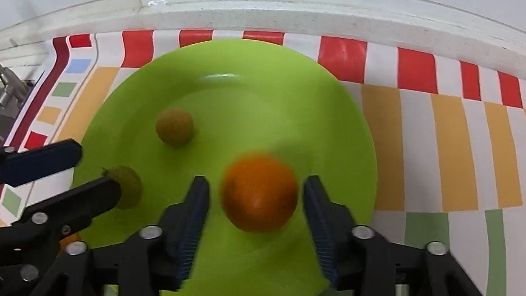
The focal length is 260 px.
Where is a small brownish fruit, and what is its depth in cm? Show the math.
Position in the image: (173, 126)
Opposite edges: (166, 109), (184, 145)
Span in pixels = sqrt((184 - 166)^2 + (145 - 109)^2) = 40 px
Actual span ≈ 2.8 cm
Distance from the camera = focal length * actual span / span in pixels = 260 * 2.8 / 40 = 18.2 cm
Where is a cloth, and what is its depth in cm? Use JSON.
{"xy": [465, 126], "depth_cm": 17.7}
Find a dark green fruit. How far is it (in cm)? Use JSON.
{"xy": [128, 181], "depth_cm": 15.0}
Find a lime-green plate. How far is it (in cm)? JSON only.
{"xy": [337, 118], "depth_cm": 17.6}
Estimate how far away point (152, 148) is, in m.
0.188
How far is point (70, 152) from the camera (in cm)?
12.7
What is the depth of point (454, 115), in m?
0.184
